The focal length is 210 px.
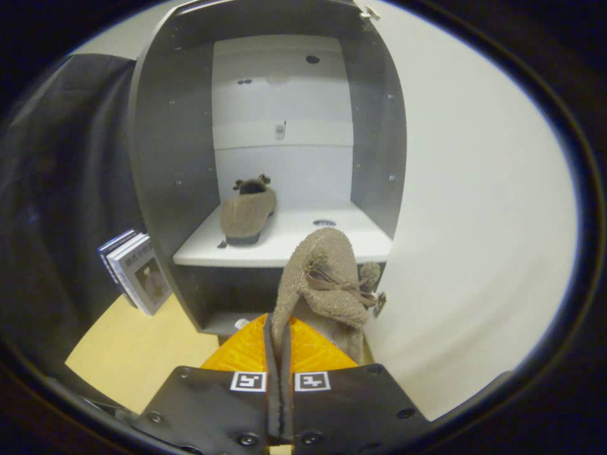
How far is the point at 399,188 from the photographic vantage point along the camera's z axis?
0.926 ft

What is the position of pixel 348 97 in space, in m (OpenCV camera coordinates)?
(0.124, -0.377, 0.419)

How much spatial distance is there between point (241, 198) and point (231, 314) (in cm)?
28.2

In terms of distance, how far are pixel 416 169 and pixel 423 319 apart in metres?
0.206

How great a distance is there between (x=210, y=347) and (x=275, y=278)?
0.270m

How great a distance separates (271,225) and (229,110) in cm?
34.8

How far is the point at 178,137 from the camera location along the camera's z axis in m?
0.270

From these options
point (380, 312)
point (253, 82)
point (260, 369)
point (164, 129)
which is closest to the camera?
point (260, 369)

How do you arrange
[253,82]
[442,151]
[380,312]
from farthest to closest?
[253,82], [380,312], [442,151]

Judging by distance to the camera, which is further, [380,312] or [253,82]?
[253,82]

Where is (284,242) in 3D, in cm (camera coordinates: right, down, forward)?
(-2.9, 2.7, 31.3)

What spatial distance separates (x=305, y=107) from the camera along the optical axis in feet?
1.397

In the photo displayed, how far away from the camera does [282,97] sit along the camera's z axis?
0.410 m

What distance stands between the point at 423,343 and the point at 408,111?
33.0 cm

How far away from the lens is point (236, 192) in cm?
50.5

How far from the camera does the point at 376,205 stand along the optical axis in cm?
38.3

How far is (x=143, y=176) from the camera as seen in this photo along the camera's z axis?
0.639 feet

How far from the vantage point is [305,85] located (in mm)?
400

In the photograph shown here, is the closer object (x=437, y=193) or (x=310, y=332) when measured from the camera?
(x=310, y=332)

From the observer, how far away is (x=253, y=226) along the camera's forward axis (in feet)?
0.957

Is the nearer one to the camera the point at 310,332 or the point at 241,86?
the point at 310,332

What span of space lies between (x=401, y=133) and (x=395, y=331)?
32.5 cm

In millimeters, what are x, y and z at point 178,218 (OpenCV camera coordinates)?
(-197, -18, 286)
